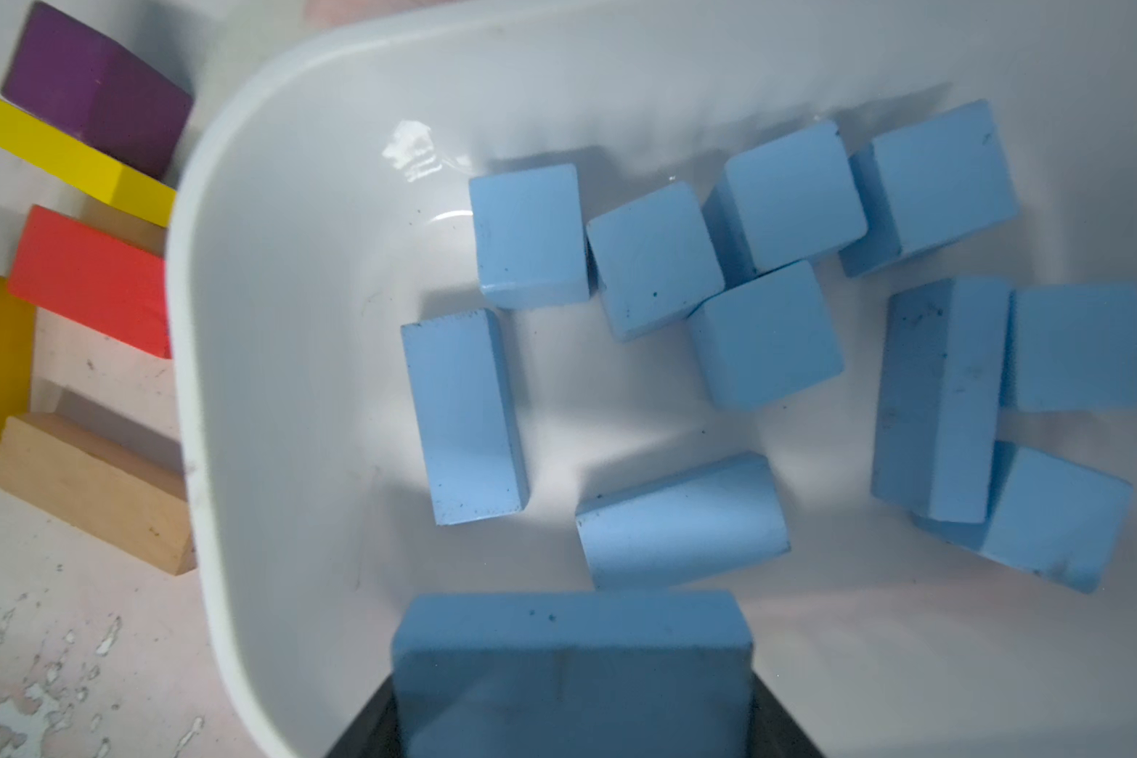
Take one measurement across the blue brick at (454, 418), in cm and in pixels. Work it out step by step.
Real size ≈ 2.9 cm
Edge pixels: (419, 425), (512, 408)
Size in pixels = √((512 - 419)² + (425 - 408)²) = 95 px
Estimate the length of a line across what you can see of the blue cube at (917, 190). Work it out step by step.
Real size ≈ 3.1 cm
Edge pixels: (896, 130), (938, 247)
Size in pixels = √((938 - 896)² + (247 - 130)²) = 124 px
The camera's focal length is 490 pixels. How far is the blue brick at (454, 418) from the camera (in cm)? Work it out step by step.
Distance = focal length · real size / size in pixels = 490 · 2.9 / 95 = 15.0 cm
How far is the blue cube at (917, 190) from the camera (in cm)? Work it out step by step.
Distance = focal length · real size / size in pixels = 490 · 3.1 / 124 = 12.2 cm
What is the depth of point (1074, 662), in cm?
12.1
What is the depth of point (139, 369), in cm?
17.6
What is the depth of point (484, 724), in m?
0.082
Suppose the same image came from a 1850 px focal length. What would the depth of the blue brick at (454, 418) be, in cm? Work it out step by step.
Distance = focal length · real size / size in pixels = 1850 · 2.9 / 95 = 56.5 cm
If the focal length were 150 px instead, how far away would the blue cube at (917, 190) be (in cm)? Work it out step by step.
Distance = focal length · real size / size in pixels = 150 · 3.1 / 124 = 3.8 cm
